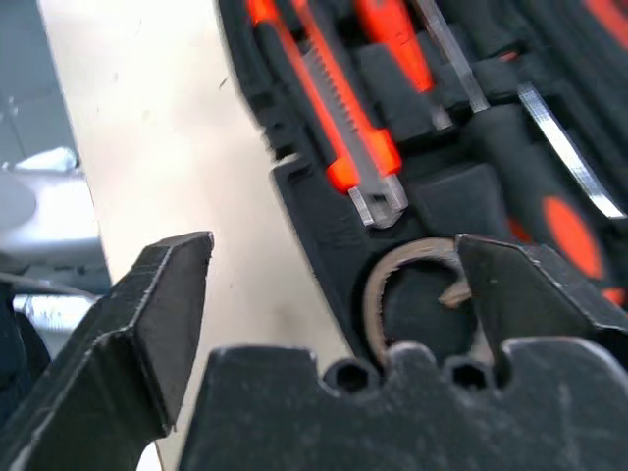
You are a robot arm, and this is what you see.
Operator: What's the z-distance of point x=519, y=93 from the camera in cm?
Robot: 17.3 centimeters
Operator: What is the Euclidean distance between the tape roll seen at x=378, y=294 and point x=449, y=318 in cm?
Robot: 2.8 centimeters
Operator: Estimate depth: the tape roll seen at x=378, y=294. Report lengths in cm.
Robot: 14.3 centimeters
Operator: Find the depth of point x=305, y=185. Report lengths in cm.
Robot: 15.7 centimeters
Operator: How far into the scene is point x=449, y=318, counting from the camera in cm?
Robot: 14.4 centimeters
Operator: Point x=130, y=300 is it farther from camera than point x=516, y=435? Return a boolean.
Robot: true
Operator: Say whether point x=146, y=87 is located less than 30 centimeters from the camera that shot this. Return a boolean.
Robot: true
